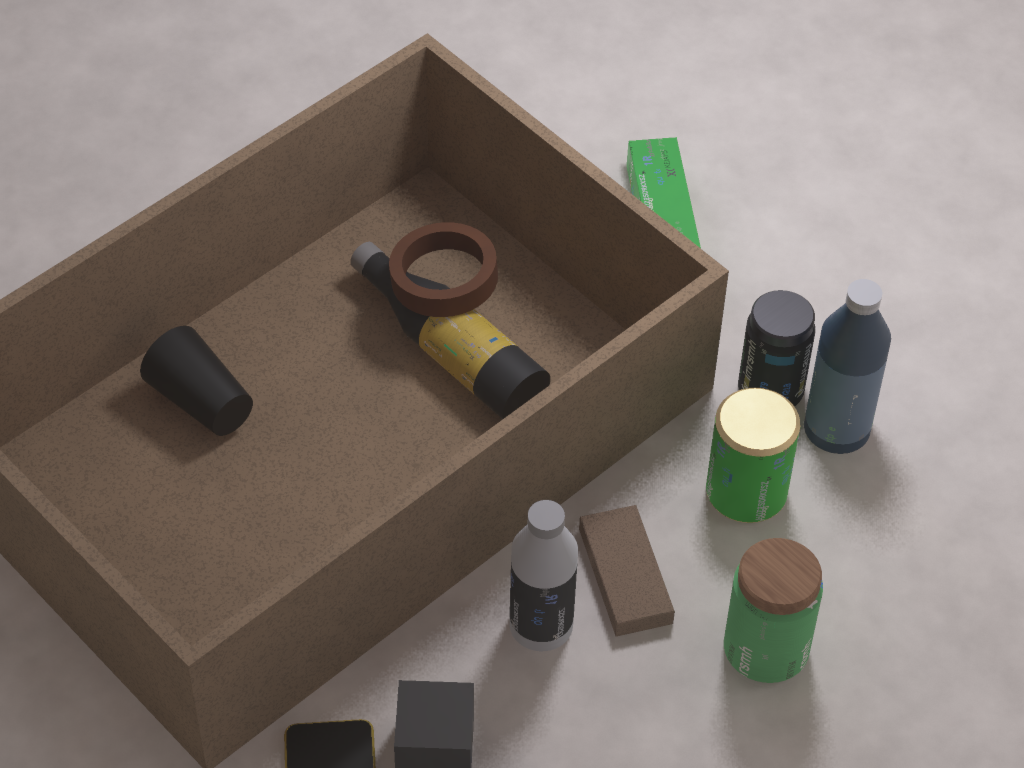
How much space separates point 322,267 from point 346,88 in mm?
186

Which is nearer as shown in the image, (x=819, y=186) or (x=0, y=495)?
(x=0, y=495)

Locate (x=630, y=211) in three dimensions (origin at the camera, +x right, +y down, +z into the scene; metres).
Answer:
(0.106, -0.155, 2.152)

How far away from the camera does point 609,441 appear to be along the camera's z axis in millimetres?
2148

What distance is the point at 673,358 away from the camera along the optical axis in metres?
2.136

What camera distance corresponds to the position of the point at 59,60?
2492 millimetres

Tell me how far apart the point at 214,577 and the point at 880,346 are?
0.616m

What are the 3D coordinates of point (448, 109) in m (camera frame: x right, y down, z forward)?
(-0.061, -0.264, 2.306)

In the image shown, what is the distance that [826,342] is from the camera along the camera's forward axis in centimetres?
209.9

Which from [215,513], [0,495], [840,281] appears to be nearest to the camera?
[0,495]

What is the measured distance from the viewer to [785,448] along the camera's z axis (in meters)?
2.067

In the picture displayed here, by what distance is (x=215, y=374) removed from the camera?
216.3 centimetres

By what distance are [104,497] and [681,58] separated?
30.96 inches

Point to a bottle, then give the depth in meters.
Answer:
[543,579], 1.973 meters

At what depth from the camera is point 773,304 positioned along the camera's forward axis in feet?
7.078

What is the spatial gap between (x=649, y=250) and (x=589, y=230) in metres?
0.085

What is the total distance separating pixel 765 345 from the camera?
2150mm

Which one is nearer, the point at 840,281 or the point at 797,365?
the point at 797,365
